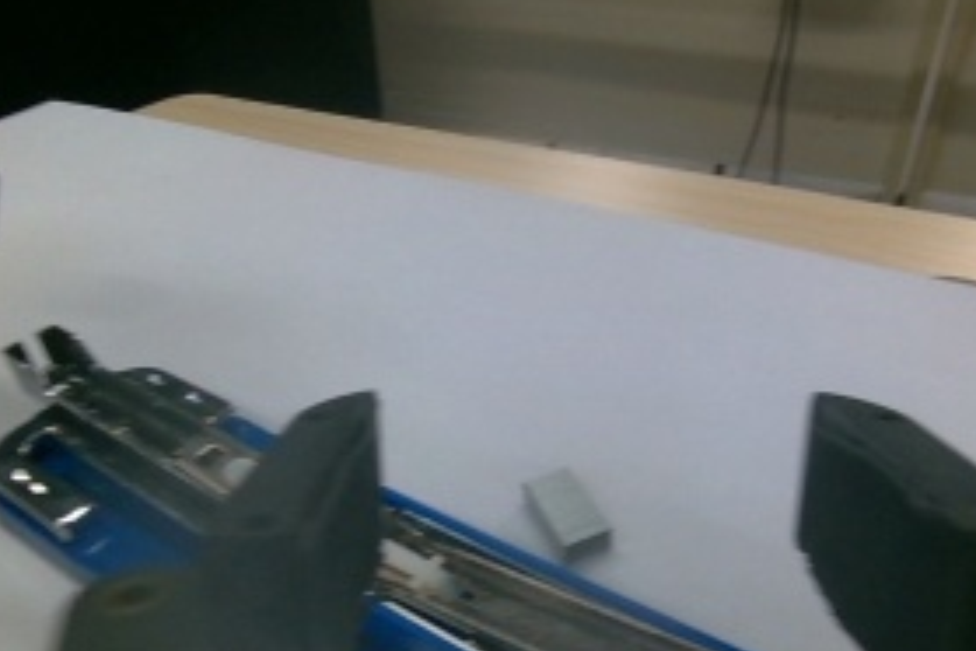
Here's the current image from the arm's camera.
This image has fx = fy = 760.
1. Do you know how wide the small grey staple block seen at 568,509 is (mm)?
14 mm.
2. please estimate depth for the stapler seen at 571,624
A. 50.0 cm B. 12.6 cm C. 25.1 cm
B
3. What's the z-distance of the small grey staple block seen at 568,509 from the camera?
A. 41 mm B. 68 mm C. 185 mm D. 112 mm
C
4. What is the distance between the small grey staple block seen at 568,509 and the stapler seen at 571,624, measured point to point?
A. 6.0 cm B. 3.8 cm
A
